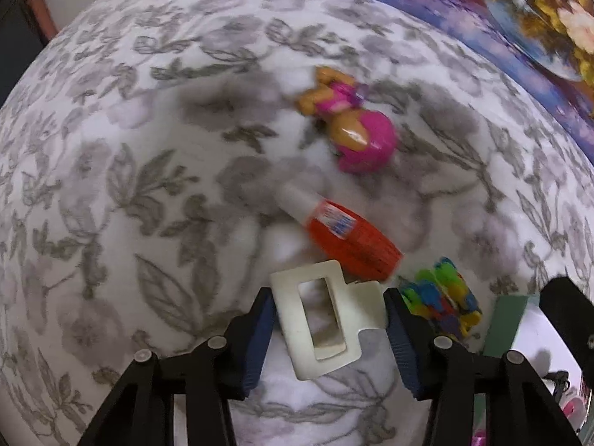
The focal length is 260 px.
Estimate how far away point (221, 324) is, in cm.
12.7
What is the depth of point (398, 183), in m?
0.162
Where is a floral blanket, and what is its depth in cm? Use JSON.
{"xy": [148, 141], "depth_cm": 14.3}
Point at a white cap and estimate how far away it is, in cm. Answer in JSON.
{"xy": [298, 202], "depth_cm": 13.4}
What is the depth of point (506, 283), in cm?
15.9
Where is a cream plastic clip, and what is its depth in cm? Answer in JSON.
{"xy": [359, 307], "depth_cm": 10.7}
